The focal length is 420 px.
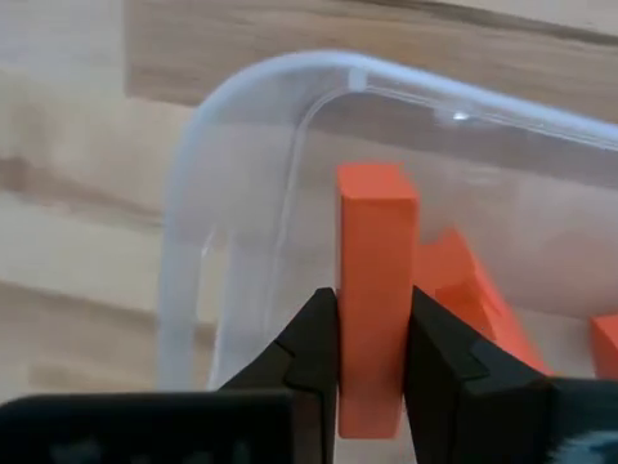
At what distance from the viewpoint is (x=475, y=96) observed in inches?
5.18

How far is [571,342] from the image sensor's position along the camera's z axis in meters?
0.165

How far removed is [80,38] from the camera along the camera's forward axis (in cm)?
13.9

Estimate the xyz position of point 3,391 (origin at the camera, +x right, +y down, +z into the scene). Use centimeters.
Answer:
(-15.4, 8.0, 21.5)

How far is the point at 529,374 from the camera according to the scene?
6.3 cm

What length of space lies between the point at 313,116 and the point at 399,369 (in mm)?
88

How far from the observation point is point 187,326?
18.4 cm

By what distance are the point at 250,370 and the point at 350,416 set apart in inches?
1.56

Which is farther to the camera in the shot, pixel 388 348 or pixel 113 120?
pixel 113 120

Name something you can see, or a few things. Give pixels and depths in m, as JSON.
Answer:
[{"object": "orange bar", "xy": [375, 245], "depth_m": 0.080}]

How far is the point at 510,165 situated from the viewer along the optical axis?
0.457 ft

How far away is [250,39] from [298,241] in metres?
0.072

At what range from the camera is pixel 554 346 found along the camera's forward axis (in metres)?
0.167

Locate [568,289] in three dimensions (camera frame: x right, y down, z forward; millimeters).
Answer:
(100, 22, 156)

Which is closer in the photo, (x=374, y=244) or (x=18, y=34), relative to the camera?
(x=374, y=244)

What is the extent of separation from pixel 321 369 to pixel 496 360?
0.094ft

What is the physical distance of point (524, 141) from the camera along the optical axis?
13.6 cm

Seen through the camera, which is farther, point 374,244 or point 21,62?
point 21,62
